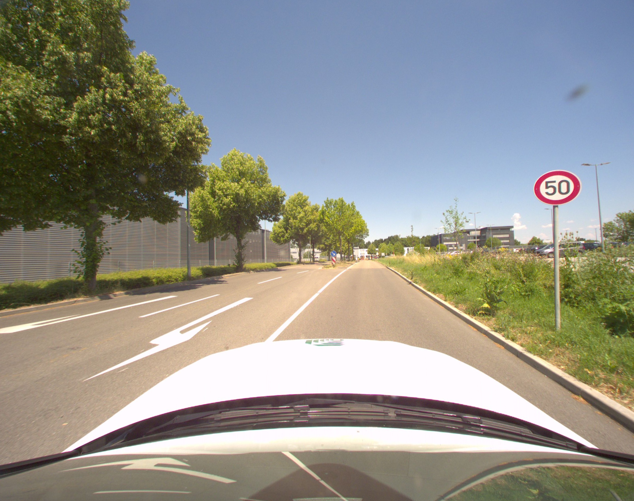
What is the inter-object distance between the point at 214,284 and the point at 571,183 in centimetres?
1183

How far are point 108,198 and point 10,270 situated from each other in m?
15.7

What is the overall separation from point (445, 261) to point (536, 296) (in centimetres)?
761

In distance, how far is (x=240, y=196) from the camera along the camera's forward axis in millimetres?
15477

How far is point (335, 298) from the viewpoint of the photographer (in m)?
7.68

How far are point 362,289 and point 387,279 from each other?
3.99m

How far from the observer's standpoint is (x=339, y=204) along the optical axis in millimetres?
29931

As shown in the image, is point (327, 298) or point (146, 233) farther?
point (146, 233)

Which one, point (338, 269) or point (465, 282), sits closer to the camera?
point (465, 282)

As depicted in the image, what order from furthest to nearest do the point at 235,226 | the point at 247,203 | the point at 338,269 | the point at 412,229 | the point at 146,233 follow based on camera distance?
the point at 412,229
the point at 146,233
the point at 338,269
the point at 235,226
the point at 247,203

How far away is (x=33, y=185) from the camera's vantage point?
7310 mm

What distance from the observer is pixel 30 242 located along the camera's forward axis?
56.9 feet

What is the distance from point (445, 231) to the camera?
16534 mm

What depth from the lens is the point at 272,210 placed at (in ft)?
61.3

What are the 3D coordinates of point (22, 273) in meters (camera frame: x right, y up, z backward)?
(-21.37, -1.73, -16.95)

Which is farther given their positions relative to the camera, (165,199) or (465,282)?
(165,199)

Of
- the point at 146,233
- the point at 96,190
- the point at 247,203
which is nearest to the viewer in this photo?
the point at 96,190

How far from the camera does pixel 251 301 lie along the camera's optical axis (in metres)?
6.92

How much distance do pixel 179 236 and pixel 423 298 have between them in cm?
2790

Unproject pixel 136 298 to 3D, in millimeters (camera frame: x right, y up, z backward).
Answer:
(-6116, -1609, -7836)

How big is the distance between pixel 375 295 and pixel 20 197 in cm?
1169

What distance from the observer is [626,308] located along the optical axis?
373cm

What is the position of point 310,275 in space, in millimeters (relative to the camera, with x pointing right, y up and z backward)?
(-727, -1648, -15142)
